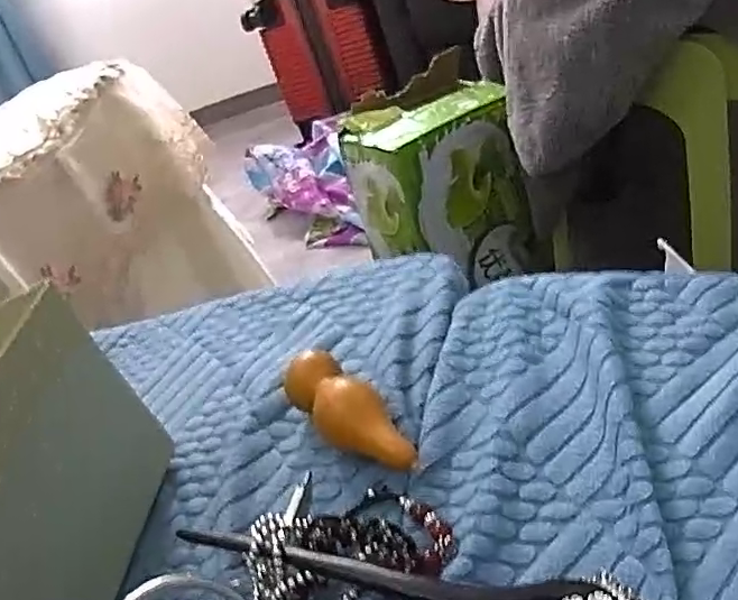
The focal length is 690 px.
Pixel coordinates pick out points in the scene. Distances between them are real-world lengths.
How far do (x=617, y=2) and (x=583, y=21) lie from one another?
3.9 cm

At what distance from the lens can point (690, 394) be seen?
0.25 meters

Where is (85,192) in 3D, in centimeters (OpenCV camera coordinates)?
(-29.1, -12.3, 66.5)

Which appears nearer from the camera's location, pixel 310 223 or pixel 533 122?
pixel 533 122

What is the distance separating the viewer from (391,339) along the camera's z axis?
0.32m

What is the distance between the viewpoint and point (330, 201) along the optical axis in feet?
4.25

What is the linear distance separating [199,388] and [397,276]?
121 mm

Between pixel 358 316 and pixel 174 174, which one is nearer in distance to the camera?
pixel 358 316

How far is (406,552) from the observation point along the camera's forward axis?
21.7 cm

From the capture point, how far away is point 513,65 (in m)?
0.66

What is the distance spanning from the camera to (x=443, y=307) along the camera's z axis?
13.15 inches

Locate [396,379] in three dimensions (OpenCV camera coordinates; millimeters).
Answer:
(12, 34, 295)

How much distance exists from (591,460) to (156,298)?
60.9cm

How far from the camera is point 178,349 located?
0.41 metres

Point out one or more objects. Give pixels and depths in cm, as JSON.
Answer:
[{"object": "green carton", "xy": [431, 173], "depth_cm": 73.0}]

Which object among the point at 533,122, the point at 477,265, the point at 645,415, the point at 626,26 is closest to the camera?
the point at 645,415

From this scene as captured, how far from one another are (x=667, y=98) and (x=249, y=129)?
1.75m

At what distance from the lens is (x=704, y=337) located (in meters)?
0.27
